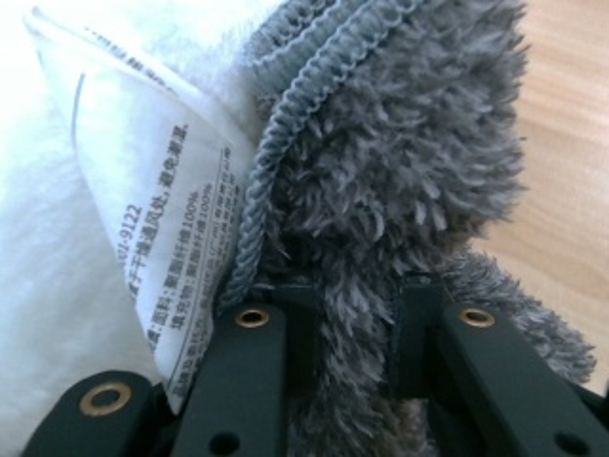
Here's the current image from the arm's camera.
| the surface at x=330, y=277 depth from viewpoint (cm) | 8.2 |
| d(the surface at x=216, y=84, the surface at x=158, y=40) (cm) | 1.2 |
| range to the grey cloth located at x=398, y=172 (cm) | 7.7 |
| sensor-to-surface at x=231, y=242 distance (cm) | 7.6 |
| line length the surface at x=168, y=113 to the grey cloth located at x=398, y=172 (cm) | 4.2 |
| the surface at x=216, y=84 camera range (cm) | 7.4 |
